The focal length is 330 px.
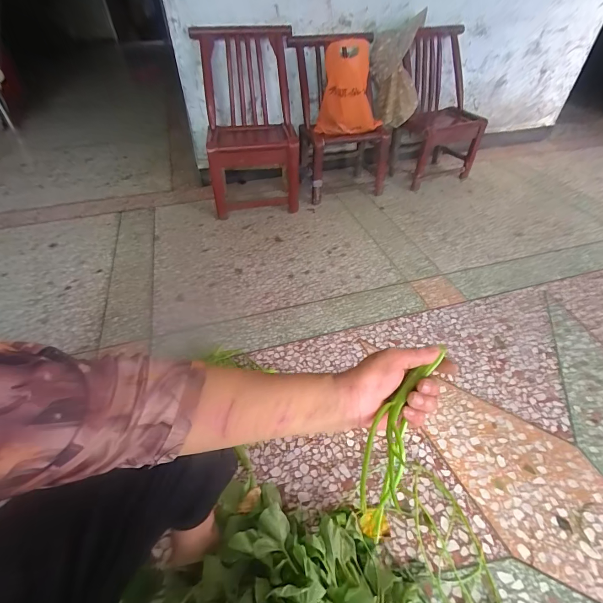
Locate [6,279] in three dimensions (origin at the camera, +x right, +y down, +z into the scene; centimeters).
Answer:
(-108.4, -8.2, 121.8)

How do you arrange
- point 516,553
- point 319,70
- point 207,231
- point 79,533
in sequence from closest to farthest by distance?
1. point 79,533
2. point 516,553
3. point 207,231
4. point 319,70

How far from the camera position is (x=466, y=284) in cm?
118.5

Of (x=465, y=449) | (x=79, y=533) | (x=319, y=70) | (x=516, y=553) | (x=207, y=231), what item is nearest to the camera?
(x=79, y=533)

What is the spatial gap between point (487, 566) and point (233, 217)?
57.58 inches

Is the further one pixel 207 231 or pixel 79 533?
pixel 207 231

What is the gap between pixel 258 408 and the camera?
1.046 feet

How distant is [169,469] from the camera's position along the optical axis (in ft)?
1.195

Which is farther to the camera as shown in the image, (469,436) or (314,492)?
(469,436)

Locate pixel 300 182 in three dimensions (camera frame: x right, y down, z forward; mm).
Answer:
(-4, -633, 1765)

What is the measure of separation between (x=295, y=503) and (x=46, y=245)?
55.66 inches

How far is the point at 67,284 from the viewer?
3.942ft

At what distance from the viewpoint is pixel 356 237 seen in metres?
1.415

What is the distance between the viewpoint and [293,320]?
3.535 feet

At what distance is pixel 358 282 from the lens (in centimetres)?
121.1

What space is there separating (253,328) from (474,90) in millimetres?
1957

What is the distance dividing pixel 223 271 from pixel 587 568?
1.220 meters

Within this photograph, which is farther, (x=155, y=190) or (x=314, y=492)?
(x=155, y=190)

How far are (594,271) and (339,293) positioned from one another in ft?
3.199

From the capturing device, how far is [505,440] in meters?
0.790

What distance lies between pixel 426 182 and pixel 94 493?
1865mm

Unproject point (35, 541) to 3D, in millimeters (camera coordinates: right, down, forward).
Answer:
(-248, 224, 310)

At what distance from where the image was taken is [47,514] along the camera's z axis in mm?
317
